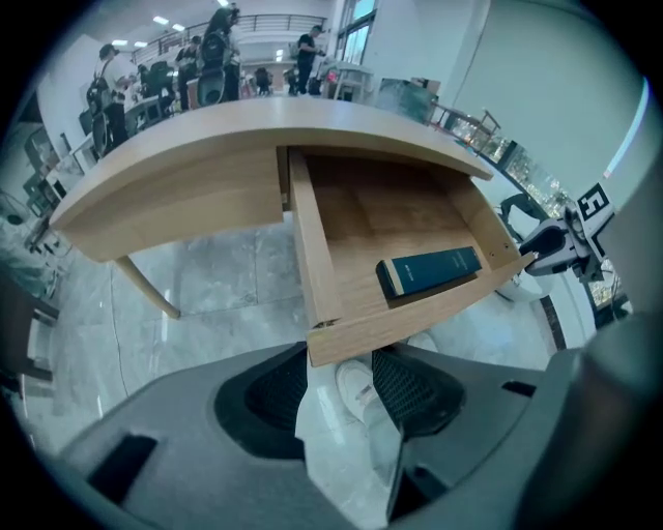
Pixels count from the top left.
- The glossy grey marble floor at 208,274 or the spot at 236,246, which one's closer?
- the glossy grey marble floor at 208,274
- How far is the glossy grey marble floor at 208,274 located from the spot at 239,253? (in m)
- 0.138 metres
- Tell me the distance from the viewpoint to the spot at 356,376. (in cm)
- 34.0 centimetres
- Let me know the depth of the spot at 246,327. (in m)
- 0.401 metres
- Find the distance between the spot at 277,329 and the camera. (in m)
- 0.415 metres
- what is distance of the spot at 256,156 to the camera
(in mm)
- 109 millimetres
